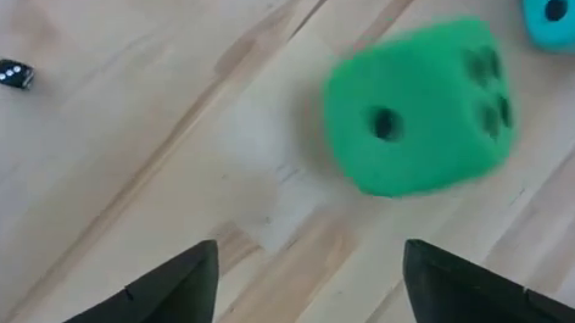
**Seen from the camera, would moving leftward make the gripper's sideways miss of the green die at [418, 109] worse?
A: no
B: yes**
B

**Which is horizontally closer to the image's left edge, the tiny black die at [14, 74] or the green die at [418, 109]?
A: the green die
B: the tiny black die**
B

**Of the two sideways gaps around the tiny black die at [14, 74], is the gap to the left border the smaller one?
A: no
B: yes**
B

